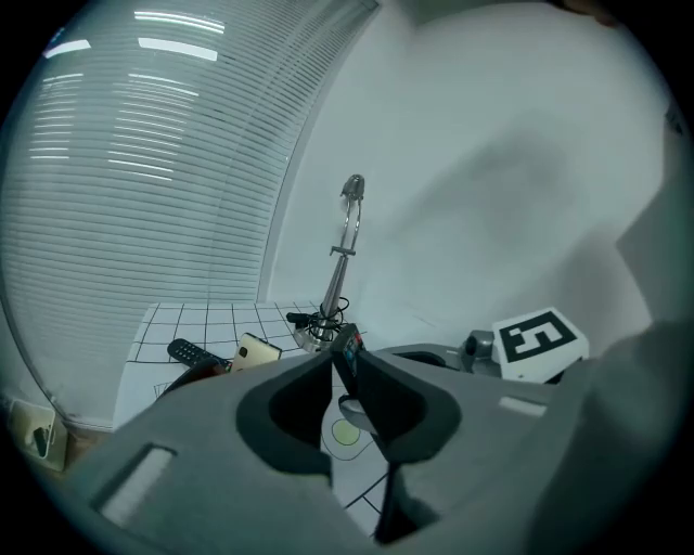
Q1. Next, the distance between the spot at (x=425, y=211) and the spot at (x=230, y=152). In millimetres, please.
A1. 570 mm

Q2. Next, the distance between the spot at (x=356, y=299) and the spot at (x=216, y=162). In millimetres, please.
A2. 616 mm

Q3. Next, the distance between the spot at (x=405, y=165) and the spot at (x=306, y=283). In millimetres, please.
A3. 542 mm

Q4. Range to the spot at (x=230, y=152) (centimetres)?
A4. 32.3 cm

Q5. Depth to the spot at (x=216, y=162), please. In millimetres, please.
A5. 311 mm

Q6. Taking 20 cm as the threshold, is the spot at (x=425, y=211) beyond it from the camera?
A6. yes

